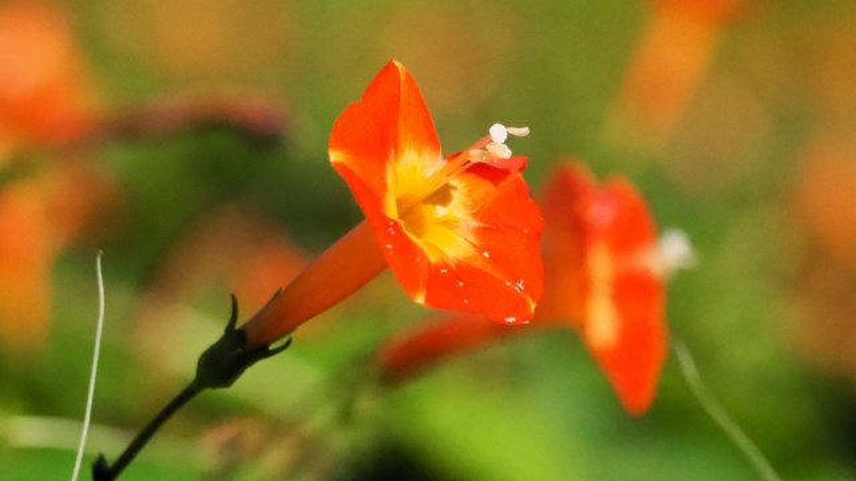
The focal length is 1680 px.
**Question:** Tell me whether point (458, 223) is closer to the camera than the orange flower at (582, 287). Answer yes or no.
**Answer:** yes

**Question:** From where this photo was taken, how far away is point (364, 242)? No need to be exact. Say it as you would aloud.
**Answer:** one hundred four millimetres

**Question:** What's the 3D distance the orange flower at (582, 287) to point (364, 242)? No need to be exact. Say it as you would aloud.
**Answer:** thirty-six millimetres

